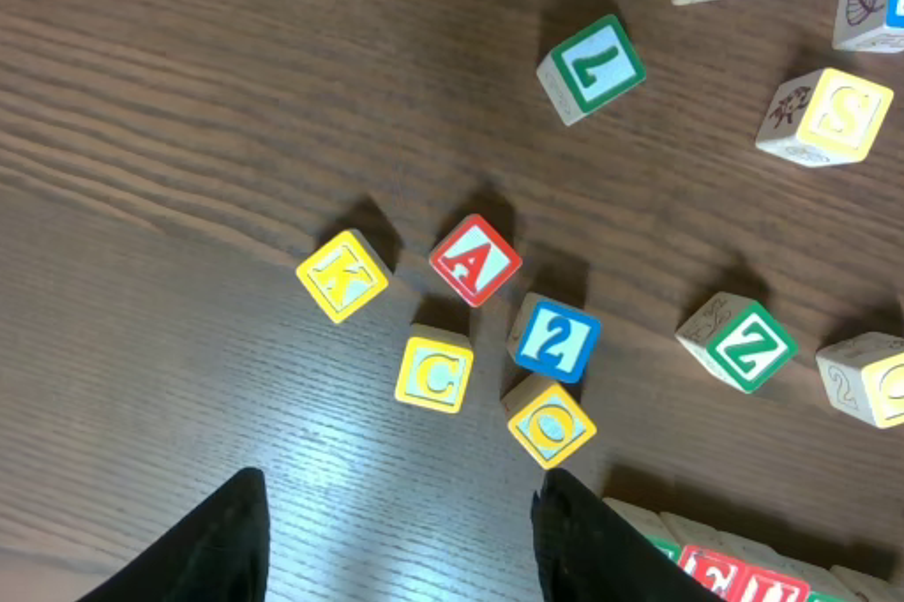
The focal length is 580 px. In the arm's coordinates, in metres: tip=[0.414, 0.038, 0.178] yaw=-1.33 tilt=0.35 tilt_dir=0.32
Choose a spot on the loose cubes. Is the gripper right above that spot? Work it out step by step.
Loose cubes: at (516, 334)
Where the gripper would land: (404, 330)
Offset right in the image ≈ 0.050 m
Offset up in the image ≈ 0.000 m
Image right, in the arm's axes = (cos(yaw), sin(yaw)) = (cos(-1.33), sin(-1.33)) = (0.238, -0.971)
Image up, in the arm's axes = (-sin(yaw), cos(yaw)) = (0.971, 0.238)
Move = offset right × image right + offset up × image up = 0.050 × (0.238, -0.971) + 0.000 × (0.971, 0.238) = (0.012, -0.049) m
Target = tip + move = (0.414, 0.038) + (0.012, -0.049) = (0.426, -0.011) m
Length of the move = √(0.012² + (-0.049)²) = 0.050 m
Lined up (within 0.02 m)? 0.050 ≥ 0.02, so no
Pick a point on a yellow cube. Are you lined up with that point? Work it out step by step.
Yellow cube: at (825, 117)
Where the gripper would land: (404, 330)
Offset right in the image ≈ 0.169 m
Offset up in the image ≈ 0.093 m
Image right, in the arm's axes = (cos(yaw), sin(yaw)) = (cos(-1.33), sin(-1.33)) = (0.238, -0.971)
Image up, in the arm's axes = (-sin(yaw), cos(yaw)) = (0.971, 0.238)
Move = offset right × image right + offset up × image up = 0.169 × (0.238, -0.971) + 0.093 × (0.971, 0.238) = (0.131, -0.142) m
Target = tip + move = (0.414, 0.038) + (0.131, -0.142) = (0.545, -0.104) m
Length of the move = √(0.131² + (-0.142)²) = 0.193 m
Lined up (within 0.02 m)? 0.193 ≥ 0.02, so no
